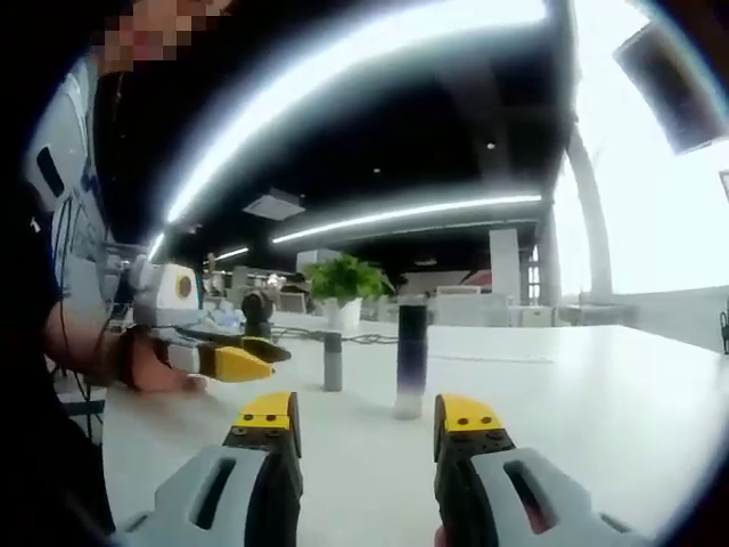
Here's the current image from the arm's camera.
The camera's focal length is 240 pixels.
- From the camera, how far is the spot at (492,140) in meters?
- 2.24 m.
- From the camera, how far is the spot at (556,153) in meters?
- 2.14 m.
- From the camera, how far is the spot at (294,256) in meters?
- 4.81 m.
- From the camera, how far is the spot at (563,203) in meters?
- 2.53 m.
- From the camera, how far is the spot at (309,202) in meters?
- 3.81 m.
